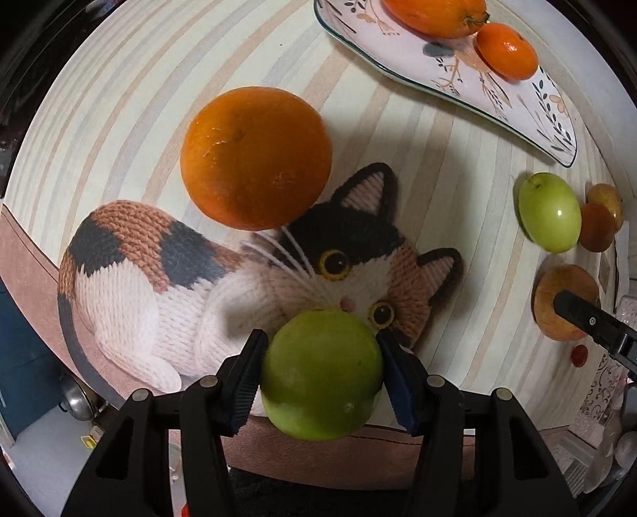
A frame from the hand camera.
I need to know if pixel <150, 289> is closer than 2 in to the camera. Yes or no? no
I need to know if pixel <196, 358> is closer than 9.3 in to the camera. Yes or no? yes
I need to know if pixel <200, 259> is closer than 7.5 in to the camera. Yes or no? yes
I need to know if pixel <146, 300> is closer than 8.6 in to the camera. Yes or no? yes
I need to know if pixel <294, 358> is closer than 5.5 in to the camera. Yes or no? yes
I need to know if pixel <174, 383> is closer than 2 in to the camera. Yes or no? no
